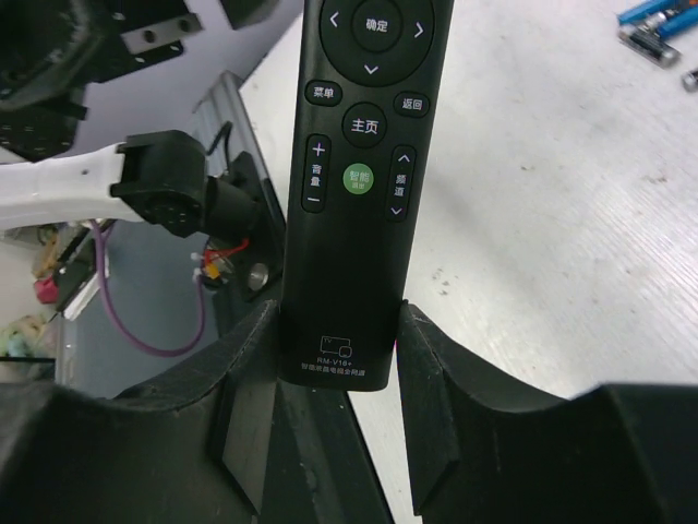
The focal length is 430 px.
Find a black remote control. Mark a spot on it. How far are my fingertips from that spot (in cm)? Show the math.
Where the fingertips would meet: pixel (338, 314), depth ≈ 14.9 cm
Black remote control: pixel (372, 57), depth ≈ 11.7 cm
Ahead = object depth − fingertip depth = 11.7 − 14.9 = -3.2 cm
Right of the fingertips ≈ 1.0 cm
Down from the fingertips ≈ -7.4 cm
Distance = √(ahead² + right² + down²) = √((-3.2)² + 1.0² + (-7.4)²) = 8.1 cm
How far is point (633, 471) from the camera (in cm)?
3.4
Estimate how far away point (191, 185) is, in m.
0.406
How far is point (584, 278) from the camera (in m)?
0.267
